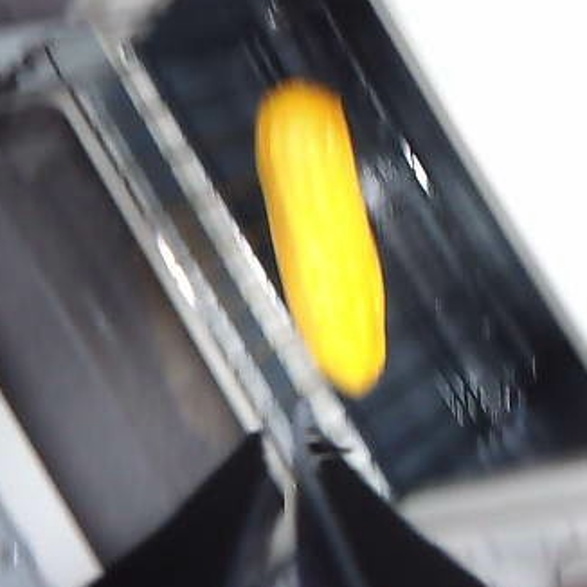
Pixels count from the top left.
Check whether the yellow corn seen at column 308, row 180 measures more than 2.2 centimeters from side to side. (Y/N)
Y
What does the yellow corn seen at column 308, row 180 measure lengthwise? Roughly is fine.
~14 centimeters
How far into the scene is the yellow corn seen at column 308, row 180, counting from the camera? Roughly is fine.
~34 centimeters
